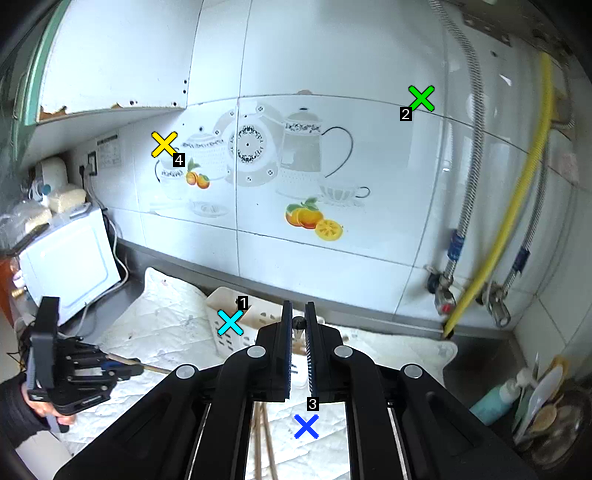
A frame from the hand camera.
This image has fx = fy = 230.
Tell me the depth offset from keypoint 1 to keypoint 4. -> Roughly 0.063m.
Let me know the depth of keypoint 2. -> Roughly 0.236m.
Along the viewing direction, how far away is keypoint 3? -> Roughly 0.295m.
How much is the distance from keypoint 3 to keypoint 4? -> Roughly 0.614m.
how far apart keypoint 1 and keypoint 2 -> Roughly 0.446m.
